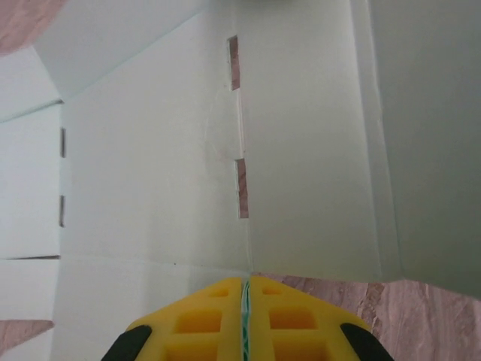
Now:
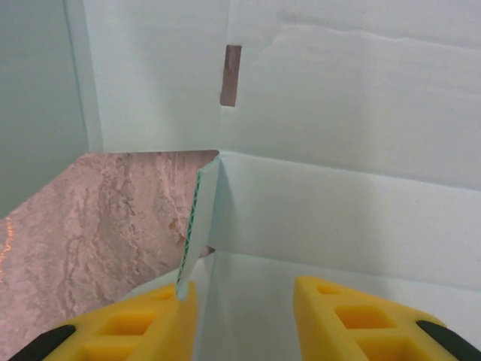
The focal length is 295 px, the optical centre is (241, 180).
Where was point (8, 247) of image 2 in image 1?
out of view
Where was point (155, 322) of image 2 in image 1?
on the gripper
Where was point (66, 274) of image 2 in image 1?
out of view
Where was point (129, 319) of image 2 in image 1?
on the gripper
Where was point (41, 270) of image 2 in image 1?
out of view
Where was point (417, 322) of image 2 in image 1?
on the gripper
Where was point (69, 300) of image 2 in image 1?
out of view
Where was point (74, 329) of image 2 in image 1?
on the gripper
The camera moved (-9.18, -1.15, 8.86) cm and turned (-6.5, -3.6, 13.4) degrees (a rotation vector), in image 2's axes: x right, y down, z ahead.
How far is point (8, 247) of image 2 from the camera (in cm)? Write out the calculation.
Match in image 1: out of view, so can't triangulate
Depth ≈ 9.7 cm
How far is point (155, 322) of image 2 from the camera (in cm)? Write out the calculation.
Match in image 1: it moves with the camera, so can't triangulate
Depth ≈ 6.6 cm
